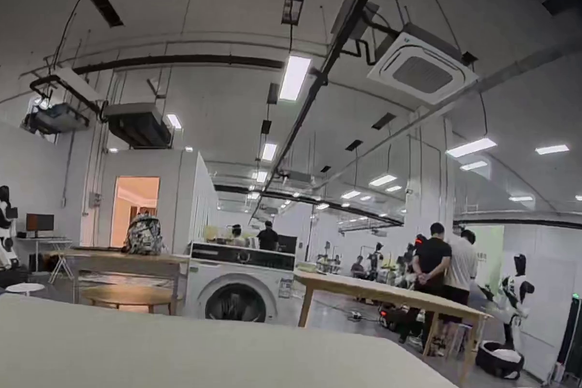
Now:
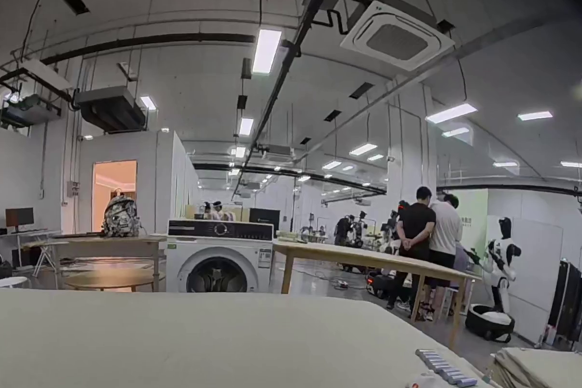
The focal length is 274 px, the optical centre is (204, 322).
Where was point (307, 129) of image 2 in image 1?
[328, 157]
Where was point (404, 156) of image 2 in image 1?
[423, 188]
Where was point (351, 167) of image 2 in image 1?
[369, 197]
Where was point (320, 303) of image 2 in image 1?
[338, 337]
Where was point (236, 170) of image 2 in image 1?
[255, 193]
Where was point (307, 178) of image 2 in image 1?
[325, 206]
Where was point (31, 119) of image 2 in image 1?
[58, 127]
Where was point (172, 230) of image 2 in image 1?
[195, 253]
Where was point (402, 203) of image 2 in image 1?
[419, 237]
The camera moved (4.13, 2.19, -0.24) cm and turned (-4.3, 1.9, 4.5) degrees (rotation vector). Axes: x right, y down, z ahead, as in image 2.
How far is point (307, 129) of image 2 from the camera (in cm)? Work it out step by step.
Same point in image 1: (328, 157)
Lens distortion: too large to triangulate
Depth ≈ 760.8 cm
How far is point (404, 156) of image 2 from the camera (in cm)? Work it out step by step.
Same point in image 1: (423, 188)
Lens distortion: too large to triangulate
Depth ≈ 444.2 cm
